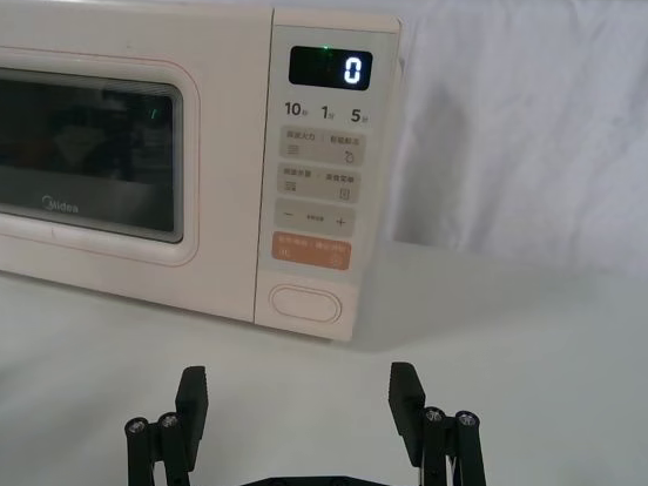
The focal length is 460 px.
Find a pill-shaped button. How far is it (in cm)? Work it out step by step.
Location: (306, 305)
Opposite edges: (271, 298), (340, 309)
Apparent size = sqrt((340 - 271)**2 + (309 - 298)**2) = 70 px
True size ~ 5.5 cm
Distance = focal length * true size / apparent size = 460 * 5.5 / 70 = 36.1 cm
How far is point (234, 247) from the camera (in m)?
0.361
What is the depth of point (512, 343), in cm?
41.1
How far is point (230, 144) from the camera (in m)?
0.333
